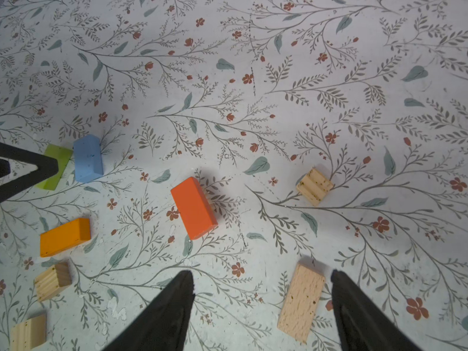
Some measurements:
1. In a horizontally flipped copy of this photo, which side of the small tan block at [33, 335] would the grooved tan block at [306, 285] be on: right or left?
Left.
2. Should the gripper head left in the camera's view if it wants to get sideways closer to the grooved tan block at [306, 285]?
No.
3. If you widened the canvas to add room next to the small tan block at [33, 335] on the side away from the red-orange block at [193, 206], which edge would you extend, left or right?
Left.
